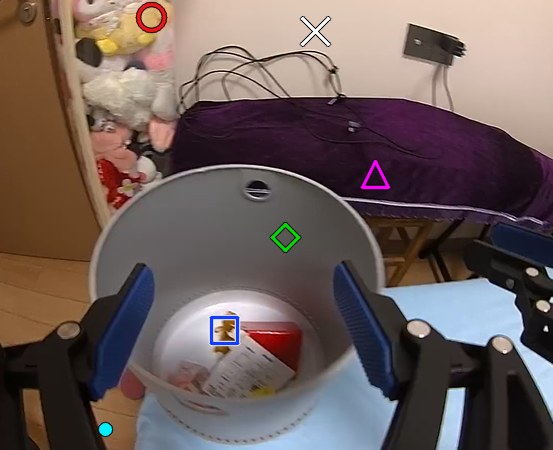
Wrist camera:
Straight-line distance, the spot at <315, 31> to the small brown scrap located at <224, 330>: 26.5 inches.
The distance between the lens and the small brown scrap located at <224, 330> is 17.6 inches.
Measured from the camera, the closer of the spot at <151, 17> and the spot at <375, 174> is the spot at <151, 17>.
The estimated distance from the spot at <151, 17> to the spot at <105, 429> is 40.9 inches.
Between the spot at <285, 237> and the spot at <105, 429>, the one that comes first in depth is the spot at <285, 237>.
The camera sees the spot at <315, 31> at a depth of 25.3 inches.
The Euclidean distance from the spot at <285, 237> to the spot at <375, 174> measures 13.3 inches.
